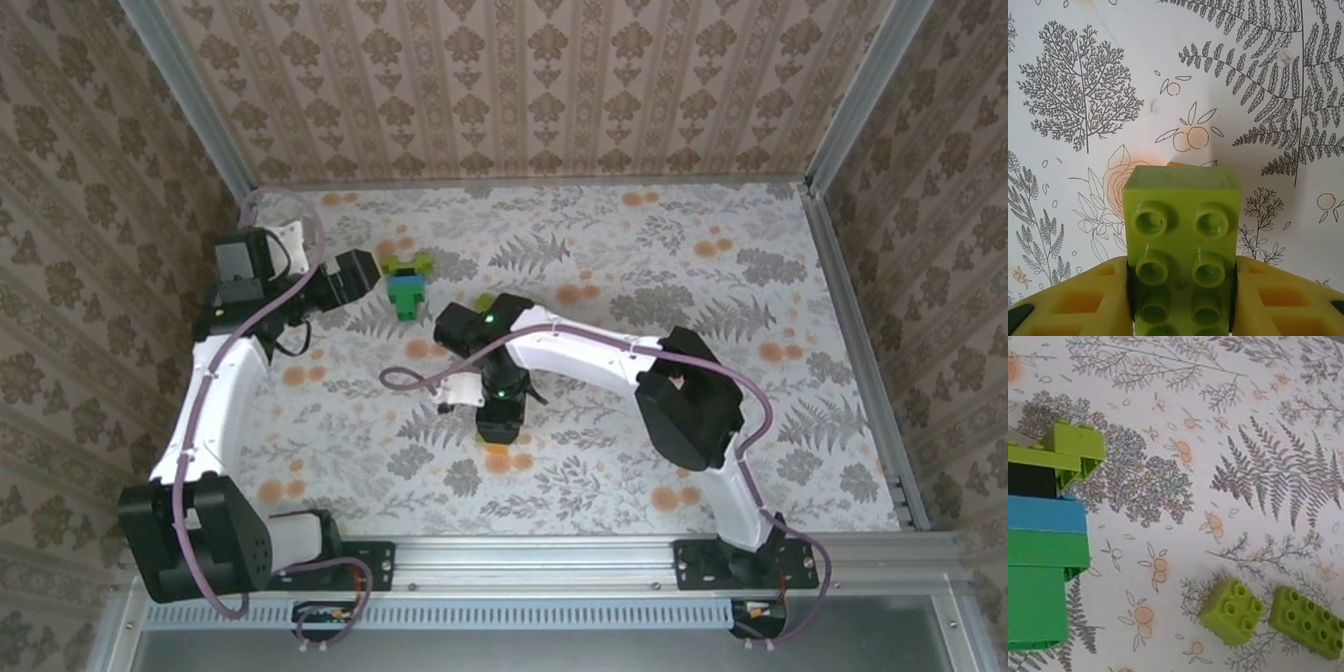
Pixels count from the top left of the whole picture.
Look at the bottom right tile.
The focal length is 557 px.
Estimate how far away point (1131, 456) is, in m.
0.382
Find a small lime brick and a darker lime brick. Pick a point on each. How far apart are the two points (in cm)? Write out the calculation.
Small lime brick: pixel (1232, 609), depth ≈ 35.7 cm
Darker lime brick: pixel (1306, 621), depth ≈ 39.7 cm
Gap in the image plane ≈ 6.0 cm
Depth gap = 39.7 − 35.7 = 4.0 cm
Total distance = √(gap in the image plane² + depth gap²) = √(6.0² + 4.0²) = 7.2 cm
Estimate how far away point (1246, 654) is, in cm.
37.8
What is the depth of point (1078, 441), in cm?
32.4
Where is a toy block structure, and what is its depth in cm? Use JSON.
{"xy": [1021, 529], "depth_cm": 28.6}
